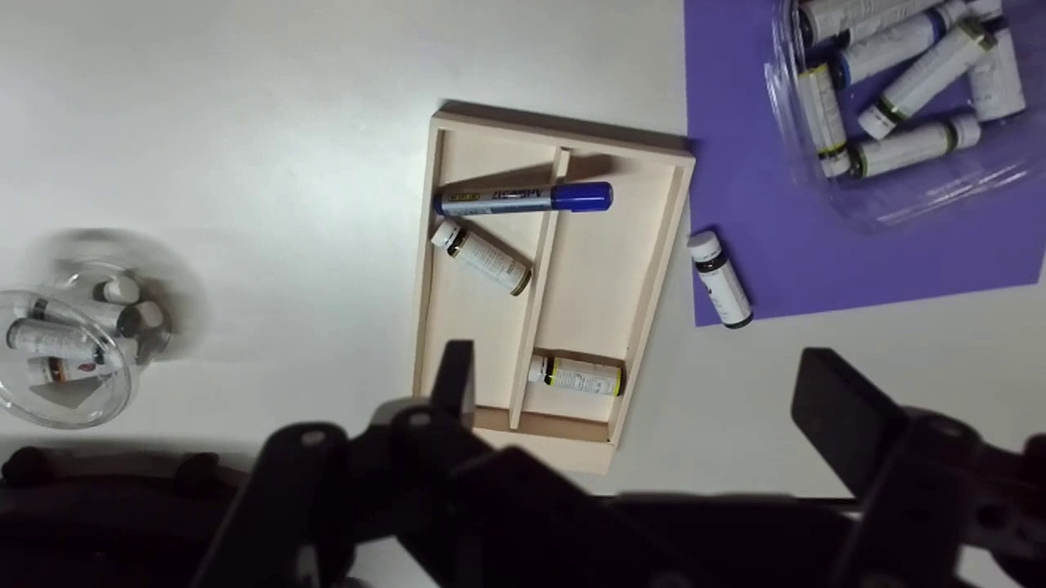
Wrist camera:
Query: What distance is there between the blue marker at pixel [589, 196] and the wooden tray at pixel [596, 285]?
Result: 9.6 cm
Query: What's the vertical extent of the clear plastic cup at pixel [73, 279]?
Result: 3.3 cm
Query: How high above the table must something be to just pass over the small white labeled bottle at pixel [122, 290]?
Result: 2.0 cm
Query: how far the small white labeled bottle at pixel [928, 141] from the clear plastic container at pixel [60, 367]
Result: 64.7 cm
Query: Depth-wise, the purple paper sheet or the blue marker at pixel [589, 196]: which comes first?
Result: The blue marker
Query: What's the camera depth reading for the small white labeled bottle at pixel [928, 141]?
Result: 38.9 cm
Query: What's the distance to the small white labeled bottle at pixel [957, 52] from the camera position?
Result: 35.1 cm
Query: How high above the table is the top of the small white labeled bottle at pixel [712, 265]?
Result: 3.0 cm
